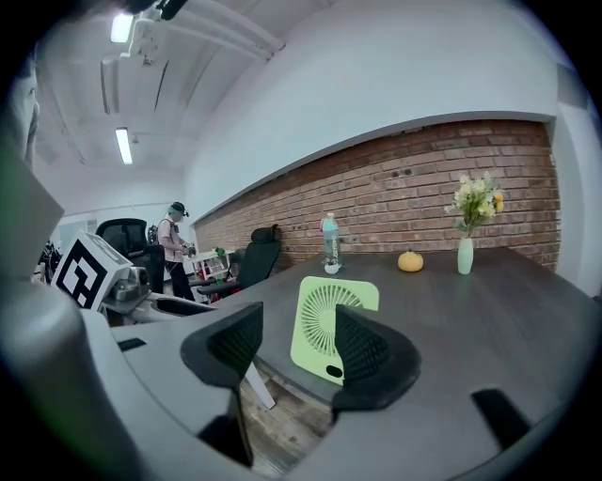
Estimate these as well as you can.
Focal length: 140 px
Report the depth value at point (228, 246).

About 2075 mm.

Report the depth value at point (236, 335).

About 61 mm.

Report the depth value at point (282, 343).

About 261 mm.

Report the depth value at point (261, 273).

About 1044 mm.

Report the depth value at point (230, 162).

About 1448 mm.

